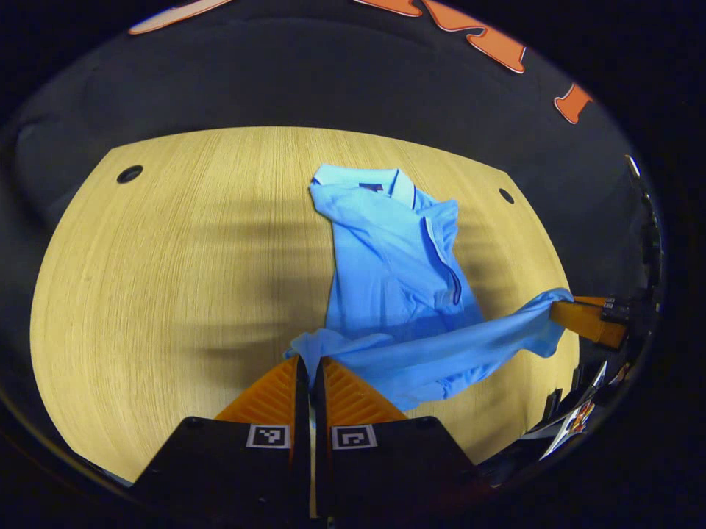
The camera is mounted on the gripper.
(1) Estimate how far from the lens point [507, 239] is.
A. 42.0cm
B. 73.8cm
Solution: A
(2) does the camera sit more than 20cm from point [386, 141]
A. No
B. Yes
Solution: B
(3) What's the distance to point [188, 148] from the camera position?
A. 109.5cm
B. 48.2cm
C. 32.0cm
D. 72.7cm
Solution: C
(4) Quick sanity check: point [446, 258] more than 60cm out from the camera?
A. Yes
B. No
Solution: B
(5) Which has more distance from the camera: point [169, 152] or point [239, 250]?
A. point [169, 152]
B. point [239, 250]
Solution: A
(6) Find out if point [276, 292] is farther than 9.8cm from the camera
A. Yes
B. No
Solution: A
